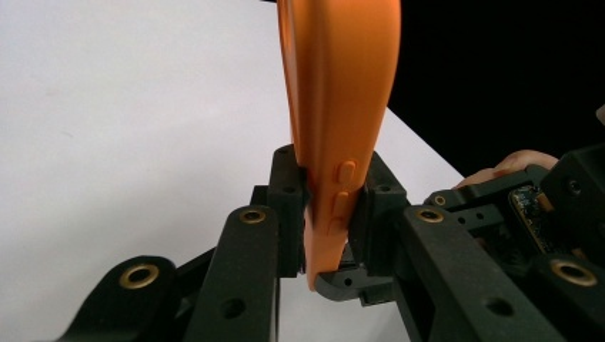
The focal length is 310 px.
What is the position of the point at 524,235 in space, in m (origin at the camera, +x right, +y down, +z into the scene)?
(0.101, 0.029, 0.139)

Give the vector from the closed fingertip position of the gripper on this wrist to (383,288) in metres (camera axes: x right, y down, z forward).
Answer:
(0.025, 0.049, 0.021)

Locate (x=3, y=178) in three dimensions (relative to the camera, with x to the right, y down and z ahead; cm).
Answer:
(-18.4, 0.5, 19.0)

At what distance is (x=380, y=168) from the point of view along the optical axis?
9.5cm

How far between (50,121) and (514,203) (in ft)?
0.99

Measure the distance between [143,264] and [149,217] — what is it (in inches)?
6.90

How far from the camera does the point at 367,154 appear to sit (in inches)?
3.07

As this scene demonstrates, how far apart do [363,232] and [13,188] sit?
0.22m

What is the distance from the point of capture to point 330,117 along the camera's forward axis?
0.225ft

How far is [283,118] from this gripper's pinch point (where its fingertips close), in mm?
261

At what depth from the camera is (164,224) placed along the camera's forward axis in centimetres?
22.1

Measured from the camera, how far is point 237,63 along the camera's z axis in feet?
1.26

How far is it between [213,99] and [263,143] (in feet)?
0.23

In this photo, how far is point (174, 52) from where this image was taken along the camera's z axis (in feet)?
1.12

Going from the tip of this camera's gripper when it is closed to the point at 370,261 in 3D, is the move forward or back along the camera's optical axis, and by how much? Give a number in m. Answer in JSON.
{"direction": "back", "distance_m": 0.025}

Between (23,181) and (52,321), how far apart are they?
91mm

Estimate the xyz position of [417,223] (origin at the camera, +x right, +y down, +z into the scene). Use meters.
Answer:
(0.027, 0.012, 0.072)

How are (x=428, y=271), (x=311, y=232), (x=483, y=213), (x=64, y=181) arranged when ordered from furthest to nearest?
1. (x=64, y=181)
2. (x=483, y=213)
3. (x=311, y=232)
4. (x=428, y=271)

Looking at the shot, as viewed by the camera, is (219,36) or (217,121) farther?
(219,36)

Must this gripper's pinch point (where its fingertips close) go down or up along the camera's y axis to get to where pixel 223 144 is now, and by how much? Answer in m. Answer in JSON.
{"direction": "up", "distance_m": 0.027}

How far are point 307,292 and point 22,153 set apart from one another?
0.22m

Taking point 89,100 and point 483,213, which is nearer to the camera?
point 483,213

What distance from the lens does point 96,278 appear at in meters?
0.18

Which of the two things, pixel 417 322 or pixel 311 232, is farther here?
pixel 311 232

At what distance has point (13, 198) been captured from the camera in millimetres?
186

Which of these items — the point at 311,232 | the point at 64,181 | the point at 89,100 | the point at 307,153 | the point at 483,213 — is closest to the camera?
the point at 307,153

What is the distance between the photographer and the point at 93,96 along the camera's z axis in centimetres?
25.7
